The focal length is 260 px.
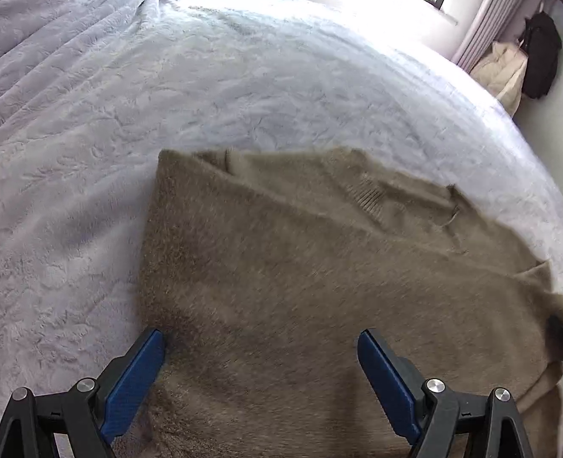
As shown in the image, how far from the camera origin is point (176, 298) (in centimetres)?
11.4

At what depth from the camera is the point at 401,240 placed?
0.176 metres

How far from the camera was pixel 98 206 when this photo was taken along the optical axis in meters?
0.142

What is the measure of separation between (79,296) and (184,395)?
79mm

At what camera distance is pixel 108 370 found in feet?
0.218

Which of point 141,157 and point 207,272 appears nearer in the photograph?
point 207,272

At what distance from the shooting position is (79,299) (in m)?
0.107

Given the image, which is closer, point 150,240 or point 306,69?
point 150,240

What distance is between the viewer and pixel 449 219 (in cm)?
21.1

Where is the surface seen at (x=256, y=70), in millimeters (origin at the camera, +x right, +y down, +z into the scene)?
(-27, -204, 293)

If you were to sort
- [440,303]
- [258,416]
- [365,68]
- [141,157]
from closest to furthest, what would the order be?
[258,416] → [440,303] → [141,157] → [365,68]

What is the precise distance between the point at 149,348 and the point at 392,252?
15.4 centimetres

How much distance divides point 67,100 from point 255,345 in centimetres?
33.0

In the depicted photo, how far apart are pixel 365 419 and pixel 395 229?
0.129 metres

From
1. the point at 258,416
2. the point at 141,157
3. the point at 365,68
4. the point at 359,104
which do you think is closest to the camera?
the point at 258,416

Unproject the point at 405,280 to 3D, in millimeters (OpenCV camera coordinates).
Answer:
(82, 31, 156)

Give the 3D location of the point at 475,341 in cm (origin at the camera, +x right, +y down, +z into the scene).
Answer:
(14.8, 7.7, 14.3)

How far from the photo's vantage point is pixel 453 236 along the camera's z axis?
0.199 metres

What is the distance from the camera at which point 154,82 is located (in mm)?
246

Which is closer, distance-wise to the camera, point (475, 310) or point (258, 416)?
point (258, 416)

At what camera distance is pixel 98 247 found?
128 millimetres

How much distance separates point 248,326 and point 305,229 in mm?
68
